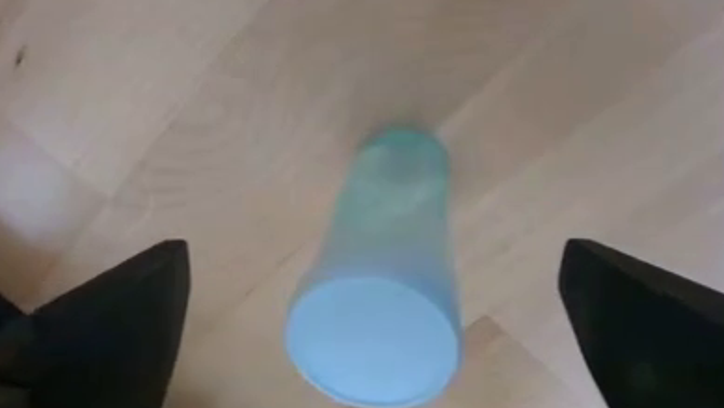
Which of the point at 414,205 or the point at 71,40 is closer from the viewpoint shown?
the point at 414,205

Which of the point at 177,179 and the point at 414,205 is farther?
the point at 177,179

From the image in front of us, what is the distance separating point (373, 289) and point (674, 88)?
83 mm

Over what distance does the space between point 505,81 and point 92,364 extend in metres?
0.10

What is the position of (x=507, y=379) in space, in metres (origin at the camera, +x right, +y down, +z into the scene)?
(0.039, 0.048, 0.171)

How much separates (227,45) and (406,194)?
0.06 m

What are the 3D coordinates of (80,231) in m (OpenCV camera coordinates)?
(-0.081, 0.008, 0.167)

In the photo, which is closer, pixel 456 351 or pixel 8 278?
pixel 456 351

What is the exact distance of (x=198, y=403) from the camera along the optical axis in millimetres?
193

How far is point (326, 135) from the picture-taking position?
143 mm

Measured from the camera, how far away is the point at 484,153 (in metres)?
0.14

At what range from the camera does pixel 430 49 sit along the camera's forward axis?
0.13 m

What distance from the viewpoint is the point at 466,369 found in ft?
0.56

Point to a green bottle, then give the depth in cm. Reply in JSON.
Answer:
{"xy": [384, 272], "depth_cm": 8.7}

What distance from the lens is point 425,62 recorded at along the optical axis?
0.13 meters

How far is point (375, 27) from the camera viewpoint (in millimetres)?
129

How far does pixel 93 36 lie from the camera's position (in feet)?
0.45
